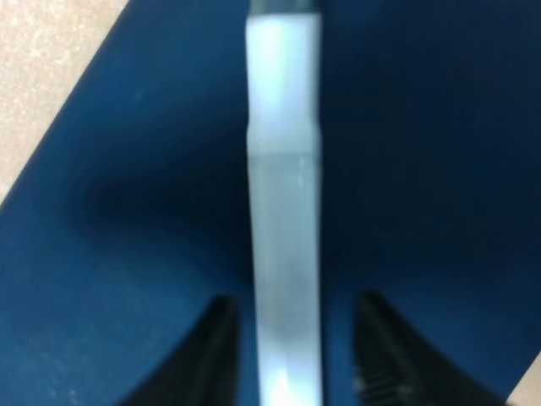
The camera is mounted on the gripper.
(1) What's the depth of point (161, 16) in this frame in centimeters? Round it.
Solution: 14 cm
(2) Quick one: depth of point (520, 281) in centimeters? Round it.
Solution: 15 cm
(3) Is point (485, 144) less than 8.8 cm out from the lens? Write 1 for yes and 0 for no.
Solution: 0
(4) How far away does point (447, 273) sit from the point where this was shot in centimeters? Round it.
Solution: 15 cm
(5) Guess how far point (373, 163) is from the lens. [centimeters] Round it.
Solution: 14 cm
